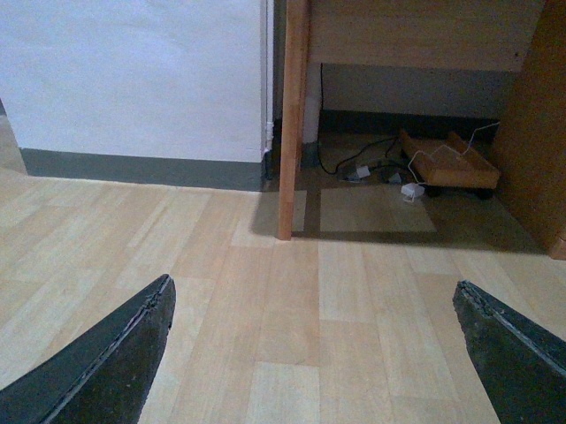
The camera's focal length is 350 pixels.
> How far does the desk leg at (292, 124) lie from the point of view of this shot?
Around 0.815 meters.
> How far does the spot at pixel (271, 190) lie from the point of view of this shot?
Around 1.251 meters.
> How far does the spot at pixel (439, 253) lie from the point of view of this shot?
Around 0.982 meters.
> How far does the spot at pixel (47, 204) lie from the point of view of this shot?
Around 1.110 meters.
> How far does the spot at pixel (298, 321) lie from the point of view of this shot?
Around 0.760 meters.
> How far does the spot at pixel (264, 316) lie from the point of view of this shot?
Around 0.770 meters.
